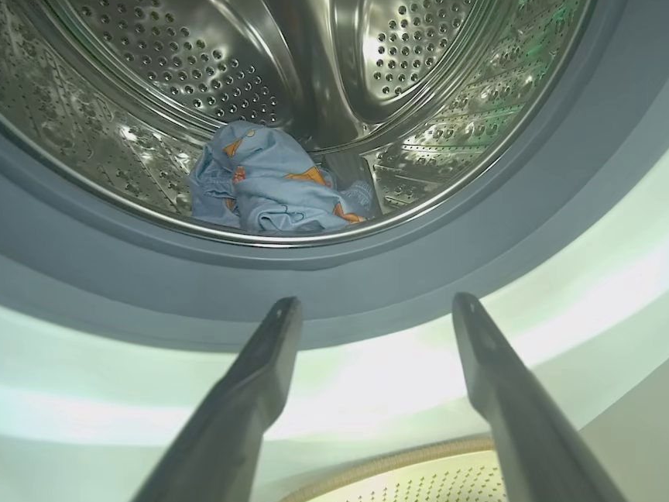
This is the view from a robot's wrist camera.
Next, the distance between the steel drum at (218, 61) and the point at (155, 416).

around 15.0 in

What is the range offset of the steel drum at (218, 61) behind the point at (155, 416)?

around 8.5 in

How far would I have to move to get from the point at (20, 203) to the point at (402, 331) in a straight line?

around 7.5 in

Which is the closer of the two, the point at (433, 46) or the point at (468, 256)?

the point at (468, 256)

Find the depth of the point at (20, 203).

around 7.2 in

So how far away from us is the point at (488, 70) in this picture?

around 15.3 in

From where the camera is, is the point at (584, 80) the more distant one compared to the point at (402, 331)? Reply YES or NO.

NO

